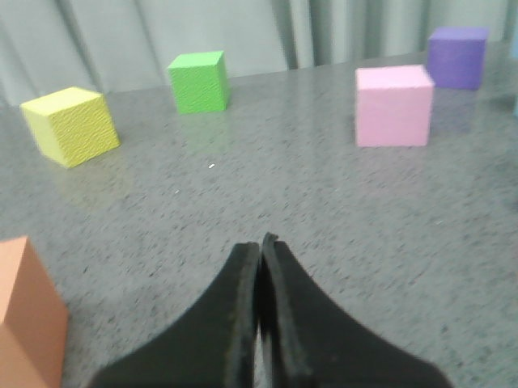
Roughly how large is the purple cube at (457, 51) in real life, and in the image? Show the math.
Physical size ≈ 7.2 cm
Opposite edges: (455, 88), (459, 28)
Size in the image = √((459 - 455)² + (88 - 28)²) = 60 px
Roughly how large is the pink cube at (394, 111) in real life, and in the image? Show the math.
Physical size ≈ 7.9 cm
Opposite edges: (394, 66), (394, 145)
Size in the image = 145 - 66 = 79 px
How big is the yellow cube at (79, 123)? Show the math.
Physical size ≈ 8.3 cm
Opposite edges: (36, 139), (109, 112)
Size in the image = √((109 - 36)² + (139 - 112)²) = 78 px
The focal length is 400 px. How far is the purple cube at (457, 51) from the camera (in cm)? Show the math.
Distance = focal length · physical size / size in the image = 400 · 7.2 / 60 = 48.0 cm
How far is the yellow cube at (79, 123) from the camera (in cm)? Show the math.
Distance = focal length · physical size / size in the image = 400 · 8.3 / 78 = 42.6 cm
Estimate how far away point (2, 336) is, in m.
0.16
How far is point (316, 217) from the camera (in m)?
0.29
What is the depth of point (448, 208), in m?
0.29
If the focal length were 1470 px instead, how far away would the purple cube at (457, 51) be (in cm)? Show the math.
Distance = focal length · physical size / size in the image = 1470 · 7.2 / 60 = 176.4 cm
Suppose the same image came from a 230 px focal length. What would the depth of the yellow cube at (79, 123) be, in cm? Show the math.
Distance = focal length · physical size / size in the image = 230 · 8.3 / 78 = 24.5 cm
